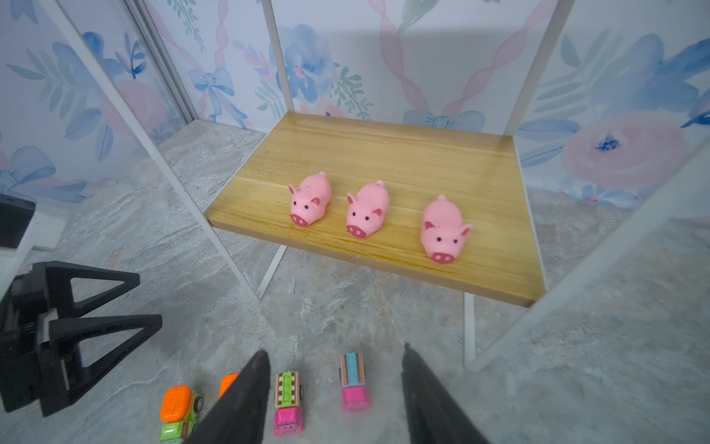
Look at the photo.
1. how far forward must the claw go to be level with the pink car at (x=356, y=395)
0.09m in the pointing direction.
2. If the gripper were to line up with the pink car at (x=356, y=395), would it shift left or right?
I'd say right.
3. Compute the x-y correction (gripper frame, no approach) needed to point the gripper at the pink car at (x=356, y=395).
Shift 0.02m to the right and 0.18m down.
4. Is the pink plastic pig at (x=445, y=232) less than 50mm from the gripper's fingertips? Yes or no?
no
